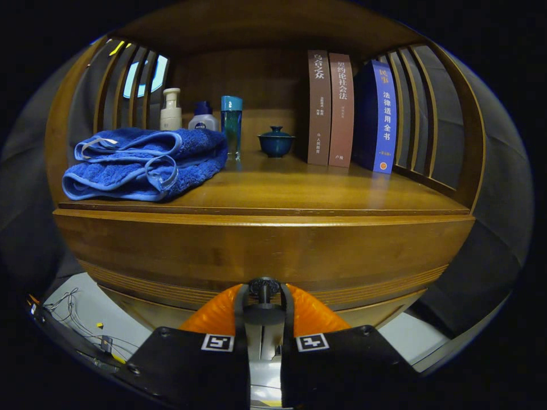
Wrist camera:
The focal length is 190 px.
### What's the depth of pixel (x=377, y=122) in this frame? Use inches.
Approximately 10.0 inches

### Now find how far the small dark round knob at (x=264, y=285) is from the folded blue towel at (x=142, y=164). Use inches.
Approximately 6.0 inches

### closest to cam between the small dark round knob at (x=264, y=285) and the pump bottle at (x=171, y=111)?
The small dark round knob

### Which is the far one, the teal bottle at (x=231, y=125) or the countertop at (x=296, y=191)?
The teal bottle

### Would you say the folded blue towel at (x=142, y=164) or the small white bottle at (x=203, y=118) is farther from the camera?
The small white bottle

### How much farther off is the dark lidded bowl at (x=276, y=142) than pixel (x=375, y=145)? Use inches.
Approximately 2.1 inches

